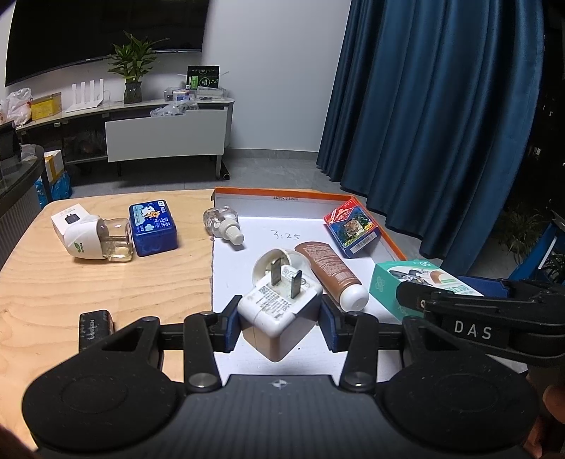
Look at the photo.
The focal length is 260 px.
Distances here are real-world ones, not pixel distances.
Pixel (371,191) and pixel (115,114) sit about 5 feet from each other.
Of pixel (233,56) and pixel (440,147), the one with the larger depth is pixel (233,56).
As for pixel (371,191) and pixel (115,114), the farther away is pixel (371,191).
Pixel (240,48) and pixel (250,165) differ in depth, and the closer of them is pixel (240,48).
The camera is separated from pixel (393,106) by 4 feet.
